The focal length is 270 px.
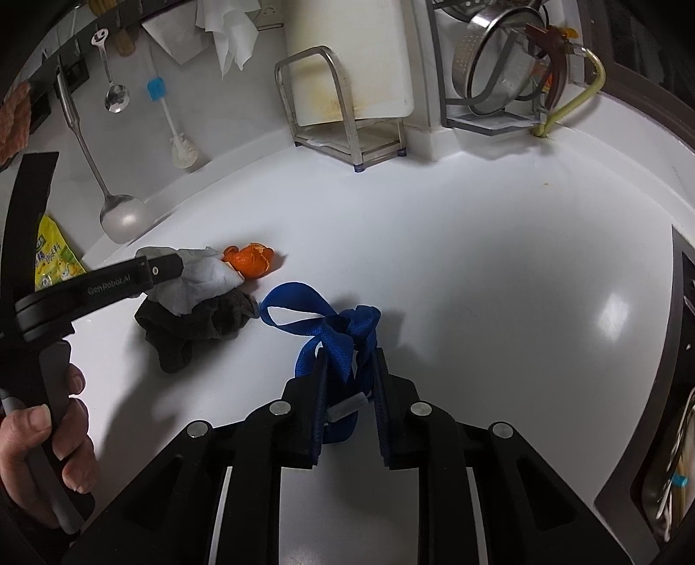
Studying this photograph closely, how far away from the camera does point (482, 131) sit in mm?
236

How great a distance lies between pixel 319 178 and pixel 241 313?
0.21 m

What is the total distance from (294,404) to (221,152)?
46.7cm

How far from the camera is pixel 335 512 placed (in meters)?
0.10

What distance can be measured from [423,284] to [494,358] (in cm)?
6.9

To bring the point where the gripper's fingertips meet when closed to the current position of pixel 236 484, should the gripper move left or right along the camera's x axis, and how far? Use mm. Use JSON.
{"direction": "left", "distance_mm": 26}

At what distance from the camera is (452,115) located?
26.2cm

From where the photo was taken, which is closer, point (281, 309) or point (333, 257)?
point (281, 309)

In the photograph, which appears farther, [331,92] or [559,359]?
[331,92]

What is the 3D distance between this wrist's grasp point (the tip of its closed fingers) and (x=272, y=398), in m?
0.05

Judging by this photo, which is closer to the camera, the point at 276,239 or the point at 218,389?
the point at 218,389

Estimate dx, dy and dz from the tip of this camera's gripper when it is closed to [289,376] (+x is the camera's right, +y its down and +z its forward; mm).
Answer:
(-36, 10, 21)

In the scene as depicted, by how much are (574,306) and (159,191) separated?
57.1cm

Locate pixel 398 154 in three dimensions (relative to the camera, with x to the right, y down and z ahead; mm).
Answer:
(67, -189, 316)

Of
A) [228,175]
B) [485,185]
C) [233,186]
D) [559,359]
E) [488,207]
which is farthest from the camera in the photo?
[228,175]

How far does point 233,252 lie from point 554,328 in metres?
0.24

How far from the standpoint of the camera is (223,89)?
0.31m

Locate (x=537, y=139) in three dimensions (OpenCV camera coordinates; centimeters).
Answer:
(34.6, -28.8, 33.3)

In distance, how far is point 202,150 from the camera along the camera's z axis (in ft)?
1.18

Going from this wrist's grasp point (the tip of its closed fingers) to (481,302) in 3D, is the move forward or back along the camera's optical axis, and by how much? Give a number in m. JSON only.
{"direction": "forward", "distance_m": 0.028}

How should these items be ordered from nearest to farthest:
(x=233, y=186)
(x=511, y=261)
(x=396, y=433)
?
(x=396, y=433) < (x=511, y=261) < (x=233, y=186)

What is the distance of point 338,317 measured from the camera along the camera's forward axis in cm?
12.4

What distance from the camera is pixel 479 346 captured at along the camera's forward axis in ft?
0.46

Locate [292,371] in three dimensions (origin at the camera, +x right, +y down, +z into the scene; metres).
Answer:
(-0.033, 0.044, 0.152)

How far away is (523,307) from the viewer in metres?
0.15

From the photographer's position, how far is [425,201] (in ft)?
0.78

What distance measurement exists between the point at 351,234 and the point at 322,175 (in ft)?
0.46
